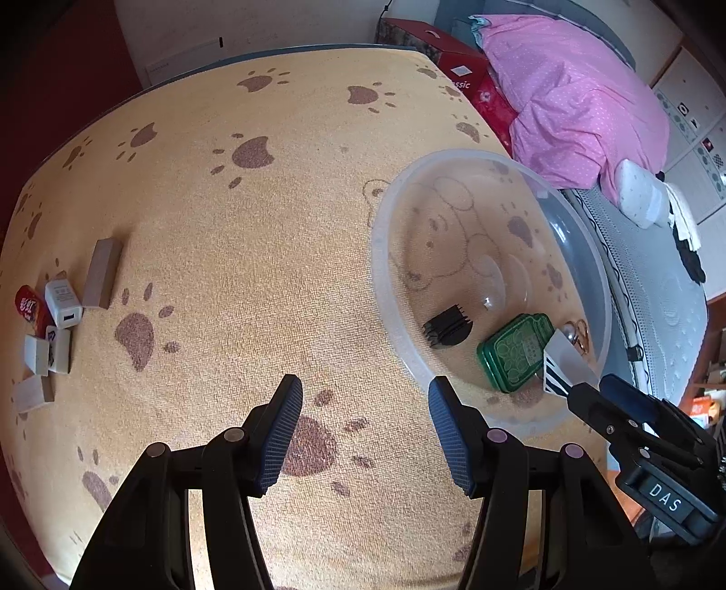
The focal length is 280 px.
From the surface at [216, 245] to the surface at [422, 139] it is 21 cm.
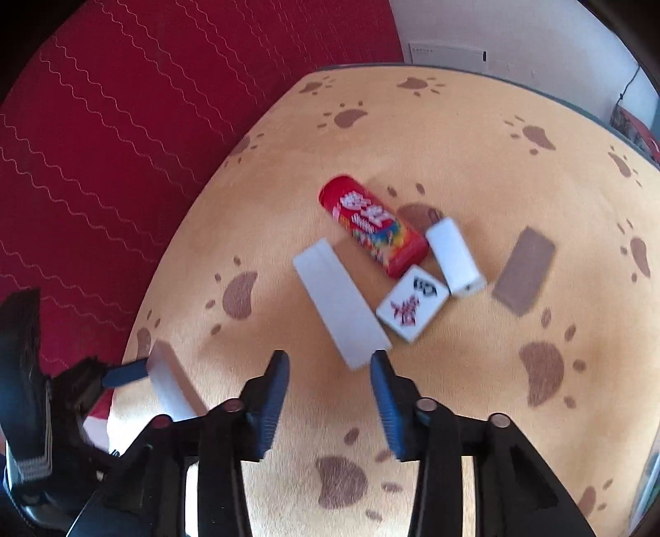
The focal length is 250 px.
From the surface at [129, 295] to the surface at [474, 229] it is 38 cm.
